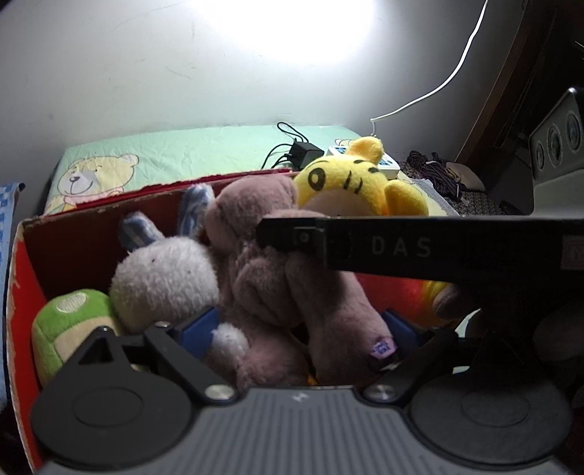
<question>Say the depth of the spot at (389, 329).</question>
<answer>123 mm</answer>
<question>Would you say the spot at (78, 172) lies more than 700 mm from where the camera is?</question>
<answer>no</answer>
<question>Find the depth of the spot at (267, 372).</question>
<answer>119 mm</answer>
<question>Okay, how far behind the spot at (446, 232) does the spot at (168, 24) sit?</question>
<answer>313 mm</answer>
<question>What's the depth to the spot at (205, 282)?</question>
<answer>149 mm</answer>
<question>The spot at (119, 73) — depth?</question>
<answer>394 mm</answer>
